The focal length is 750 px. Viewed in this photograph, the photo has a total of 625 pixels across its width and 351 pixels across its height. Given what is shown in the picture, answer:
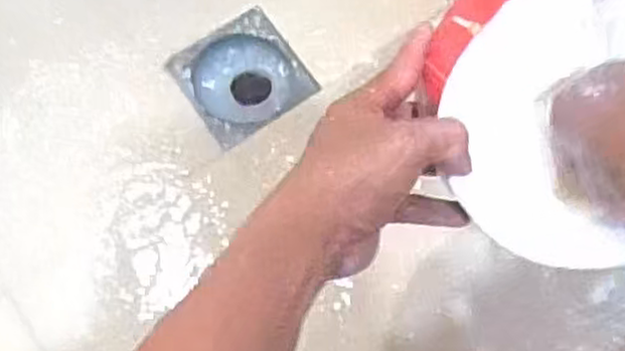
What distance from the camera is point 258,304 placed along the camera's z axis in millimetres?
328

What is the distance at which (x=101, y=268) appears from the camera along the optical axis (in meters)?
0.722

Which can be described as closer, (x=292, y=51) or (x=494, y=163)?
(x=494, y=163)

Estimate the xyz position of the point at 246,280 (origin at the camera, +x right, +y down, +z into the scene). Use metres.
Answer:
(-0.029, 0.046, 0.328)

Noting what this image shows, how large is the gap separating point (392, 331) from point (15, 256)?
0.364 meters

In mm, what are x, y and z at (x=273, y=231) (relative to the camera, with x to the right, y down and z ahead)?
(-18, 25, 338)

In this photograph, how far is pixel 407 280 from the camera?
69.3 centimetres

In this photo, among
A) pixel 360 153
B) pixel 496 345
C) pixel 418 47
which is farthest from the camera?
pixel 496 345

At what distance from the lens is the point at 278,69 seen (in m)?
0.796

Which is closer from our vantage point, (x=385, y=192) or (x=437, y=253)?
(x=385, y=192)

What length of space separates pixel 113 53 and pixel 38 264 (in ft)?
0.745

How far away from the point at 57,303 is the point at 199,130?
0.712 feet

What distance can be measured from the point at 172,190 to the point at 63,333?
170 millimetres

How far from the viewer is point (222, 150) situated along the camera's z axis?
0.760 m

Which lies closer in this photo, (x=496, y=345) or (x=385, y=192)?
(x=385, y=192)

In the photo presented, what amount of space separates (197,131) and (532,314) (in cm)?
37.0

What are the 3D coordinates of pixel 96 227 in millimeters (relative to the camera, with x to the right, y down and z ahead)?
(-211, 51, 731)

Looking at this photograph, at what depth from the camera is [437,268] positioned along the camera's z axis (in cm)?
69.4

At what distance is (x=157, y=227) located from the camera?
28.89 inches

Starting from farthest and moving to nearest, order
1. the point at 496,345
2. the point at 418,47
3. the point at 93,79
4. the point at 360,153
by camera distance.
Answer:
the point at 93,79, the point at 496,345, the point at 418,47, the point at 360,153

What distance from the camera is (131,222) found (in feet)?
2.409

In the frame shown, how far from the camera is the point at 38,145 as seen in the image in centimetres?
73.7

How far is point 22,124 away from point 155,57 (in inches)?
5.85
